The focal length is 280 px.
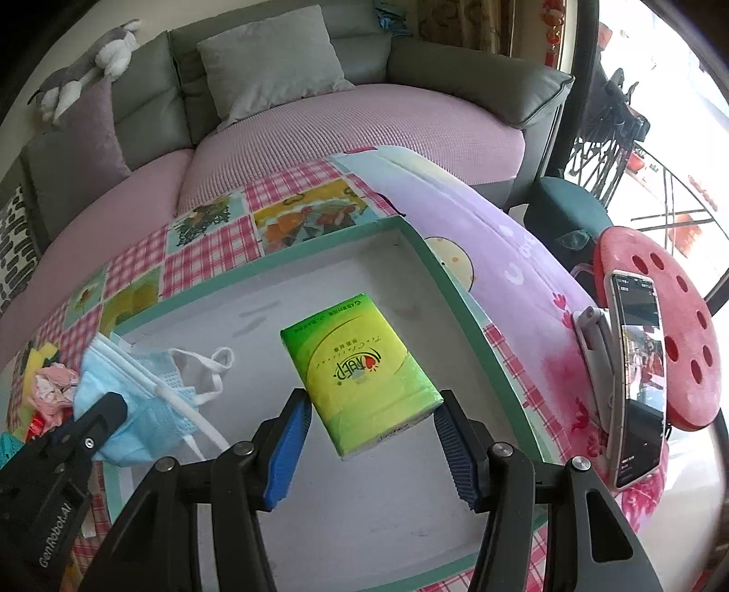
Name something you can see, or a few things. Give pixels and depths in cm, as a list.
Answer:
- tray (438, 268): 18.2 cm

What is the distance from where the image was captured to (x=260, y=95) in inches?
20.20

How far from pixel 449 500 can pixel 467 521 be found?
18 millimetres

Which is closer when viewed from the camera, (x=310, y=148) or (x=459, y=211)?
(x=459, y=211)

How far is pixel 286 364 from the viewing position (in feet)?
0.599

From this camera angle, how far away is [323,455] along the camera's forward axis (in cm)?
15.1

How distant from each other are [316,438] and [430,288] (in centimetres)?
12.7

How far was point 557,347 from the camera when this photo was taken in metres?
0.178

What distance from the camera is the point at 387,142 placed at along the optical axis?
422mm

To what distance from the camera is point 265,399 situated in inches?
6.74

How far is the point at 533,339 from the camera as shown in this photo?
181mm

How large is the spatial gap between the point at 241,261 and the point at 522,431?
0.267 meters

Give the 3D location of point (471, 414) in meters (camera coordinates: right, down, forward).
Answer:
(0.062, 0.056, 0.155)

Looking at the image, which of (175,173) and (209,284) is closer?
(209,284)

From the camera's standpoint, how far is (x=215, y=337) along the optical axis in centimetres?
19.9

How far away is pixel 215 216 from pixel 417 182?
0.822 feet

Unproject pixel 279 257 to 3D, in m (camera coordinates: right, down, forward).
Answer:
(-0.068, -0.048, 0.201)

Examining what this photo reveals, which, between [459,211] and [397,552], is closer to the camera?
[397,552]
